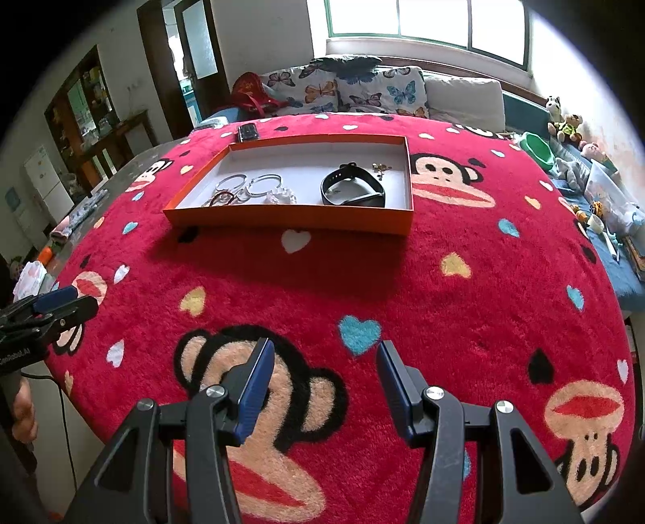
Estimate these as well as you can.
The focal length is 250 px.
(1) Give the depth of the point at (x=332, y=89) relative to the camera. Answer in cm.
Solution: 133.4 centimeters.
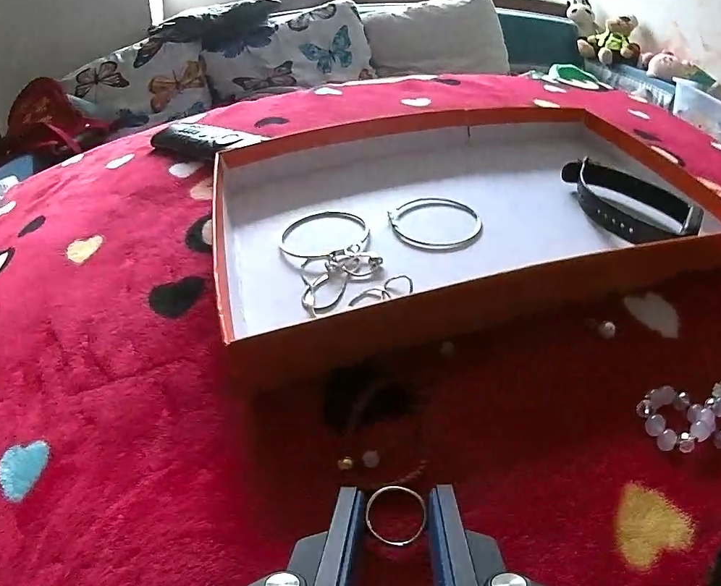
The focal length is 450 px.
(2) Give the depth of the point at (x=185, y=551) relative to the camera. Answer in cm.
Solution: 11.5 centimeters.
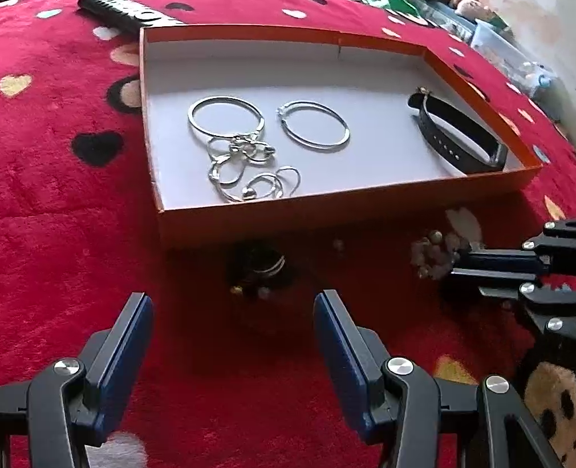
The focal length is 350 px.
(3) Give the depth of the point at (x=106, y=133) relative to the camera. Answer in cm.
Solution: 18.6 centimeters.
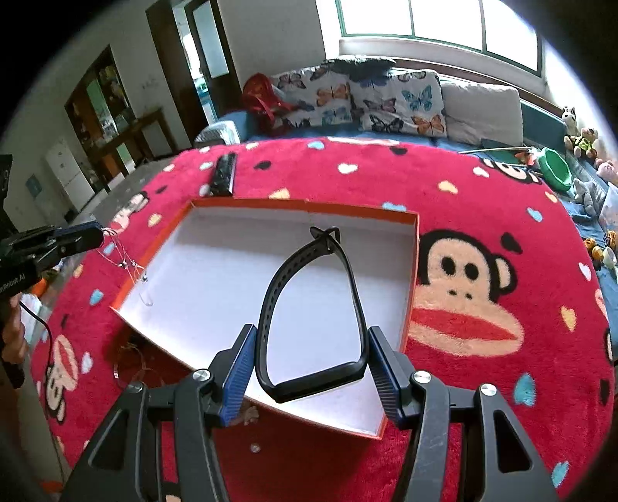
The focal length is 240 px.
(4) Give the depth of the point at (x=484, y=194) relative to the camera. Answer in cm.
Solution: 25.8 centimeters.
